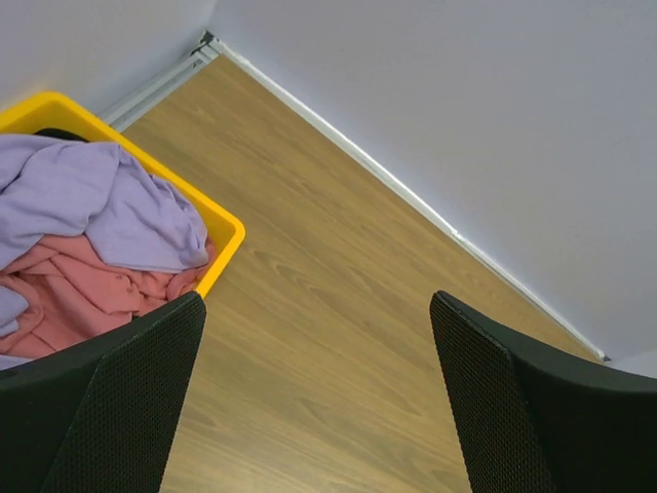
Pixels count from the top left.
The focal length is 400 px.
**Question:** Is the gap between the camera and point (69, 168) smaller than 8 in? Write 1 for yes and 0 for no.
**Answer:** 0

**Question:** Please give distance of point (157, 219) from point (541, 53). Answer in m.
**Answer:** About 0.579 m.

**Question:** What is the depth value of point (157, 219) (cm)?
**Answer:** Estimated at 40.6 cm.

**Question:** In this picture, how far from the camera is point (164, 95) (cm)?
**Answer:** About 58.0 cm.

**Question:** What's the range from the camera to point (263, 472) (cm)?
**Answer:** 41.3 cm.

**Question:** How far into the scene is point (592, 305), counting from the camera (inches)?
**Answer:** The camera is 35.5 in from point (592, 305).

